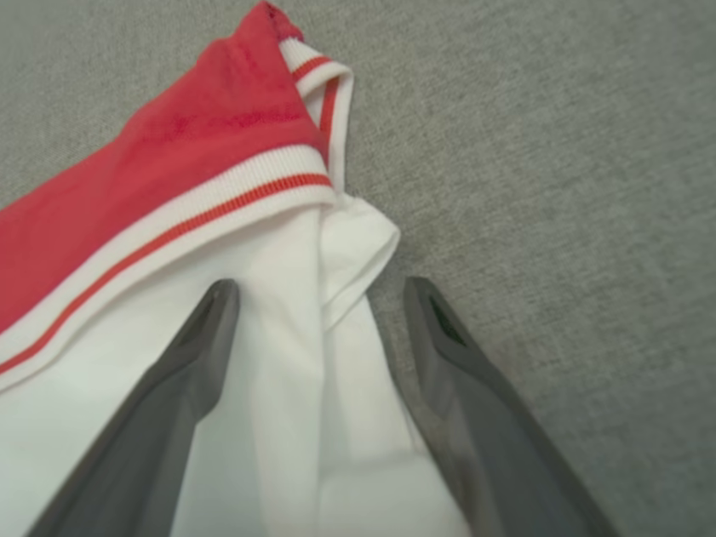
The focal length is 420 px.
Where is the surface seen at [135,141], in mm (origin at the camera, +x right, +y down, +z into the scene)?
(-61, -35, 108)

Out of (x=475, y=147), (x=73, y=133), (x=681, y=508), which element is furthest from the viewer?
(x=73, y=133)

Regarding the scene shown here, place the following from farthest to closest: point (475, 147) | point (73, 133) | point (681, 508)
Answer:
point (73, 133), point (475, 147), point (681, 508)

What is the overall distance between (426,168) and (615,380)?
56mm

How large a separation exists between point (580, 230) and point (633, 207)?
0.41 inches

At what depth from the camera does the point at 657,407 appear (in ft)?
0.260

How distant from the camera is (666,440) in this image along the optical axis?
0.078 m

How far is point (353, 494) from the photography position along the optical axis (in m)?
0.085

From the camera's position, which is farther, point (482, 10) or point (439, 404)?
point (482, 10)

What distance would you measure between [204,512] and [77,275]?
0.068m

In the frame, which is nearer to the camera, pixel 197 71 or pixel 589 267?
pixel 589 267

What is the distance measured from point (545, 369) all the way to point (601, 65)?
0.067m

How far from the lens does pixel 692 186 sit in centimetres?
8.5

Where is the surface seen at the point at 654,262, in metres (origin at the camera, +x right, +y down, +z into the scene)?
(0.054, -0.001, 0.084)

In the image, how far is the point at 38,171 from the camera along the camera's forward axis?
0.138 m

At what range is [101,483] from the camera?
0.054 m

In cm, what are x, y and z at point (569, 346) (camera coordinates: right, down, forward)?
(3.9, 1.5, 8.4)

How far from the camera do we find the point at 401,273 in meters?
0.095

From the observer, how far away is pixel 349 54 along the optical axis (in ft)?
0.373

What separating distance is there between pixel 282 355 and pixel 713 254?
0.084m

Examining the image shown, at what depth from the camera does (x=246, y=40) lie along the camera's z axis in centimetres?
10.8

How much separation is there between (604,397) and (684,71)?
0.068 metres
